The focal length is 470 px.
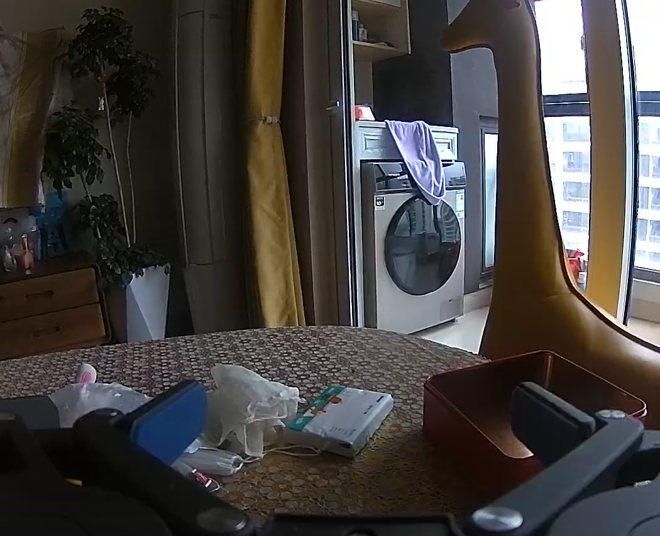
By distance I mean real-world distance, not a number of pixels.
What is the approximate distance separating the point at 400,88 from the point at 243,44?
1.089 m

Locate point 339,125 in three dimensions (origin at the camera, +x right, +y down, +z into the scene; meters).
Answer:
(0.032, -0.531, 1.695)

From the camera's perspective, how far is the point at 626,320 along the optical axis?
96.2cm

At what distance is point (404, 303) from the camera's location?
2100mm

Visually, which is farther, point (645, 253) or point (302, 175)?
point (645, 253)

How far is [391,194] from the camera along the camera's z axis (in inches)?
77.11

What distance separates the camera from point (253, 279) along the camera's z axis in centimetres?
181.8

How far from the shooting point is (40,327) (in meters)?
1.545

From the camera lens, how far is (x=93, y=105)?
5.479ft

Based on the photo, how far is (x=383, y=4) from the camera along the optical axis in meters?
2.241

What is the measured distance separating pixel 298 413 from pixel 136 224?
1.616 metres

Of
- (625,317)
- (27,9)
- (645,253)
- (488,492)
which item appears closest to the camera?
(488,492)

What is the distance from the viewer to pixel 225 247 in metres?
1.867

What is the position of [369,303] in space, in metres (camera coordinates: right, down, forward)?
(0.171, 0.154, 2.008)

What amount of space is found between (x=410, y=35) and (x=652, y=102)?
1.364 metres

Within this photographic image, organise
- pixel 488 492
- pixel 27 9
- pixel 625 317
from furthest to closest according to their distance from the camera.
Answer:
pixel 27 9
pixel 625 317
pixel 488 492

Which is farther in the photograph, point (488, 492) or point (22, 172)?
point (22, 172)

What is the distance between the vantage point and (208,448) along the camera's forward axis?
0.417 metres

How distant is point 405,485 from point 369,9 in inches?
97.74

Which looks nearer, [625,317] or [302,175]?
[625,317]

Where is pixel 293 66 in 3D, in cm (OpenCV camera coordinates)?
(-15.1, -77.8, 169.5)

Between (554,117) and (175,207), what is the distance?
2.196 metres

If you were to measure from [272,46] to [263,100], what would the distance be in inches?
8.75
